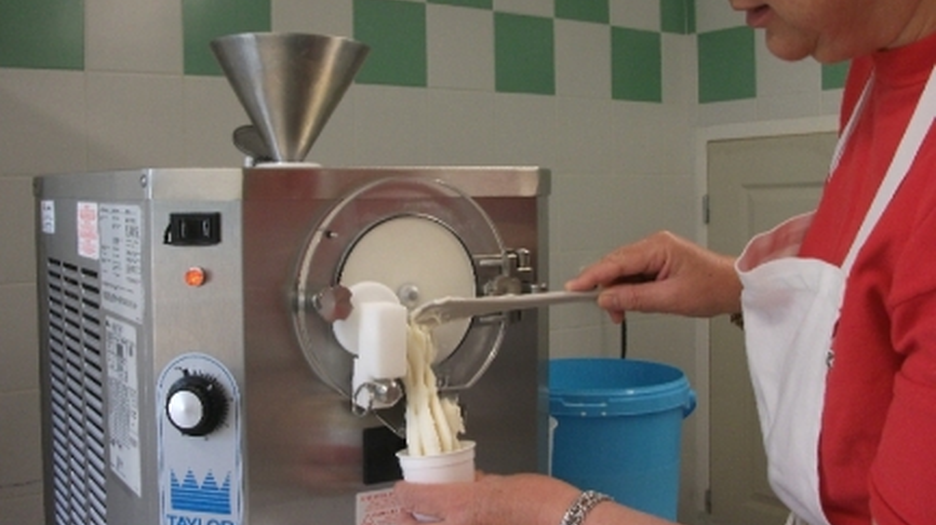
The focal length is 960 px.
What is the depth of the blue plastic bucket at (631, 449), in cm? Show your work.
Edge pixels: (636, 359), (637, 510)
Physical span: about 19.3 cm
Span in the image = sqrt((637 - 636)^2 + (510 - 359)^2) = 151 px
Depth = focal length * physical span / span in the image = 960 * 19.3 / 151 = 122.7 cm
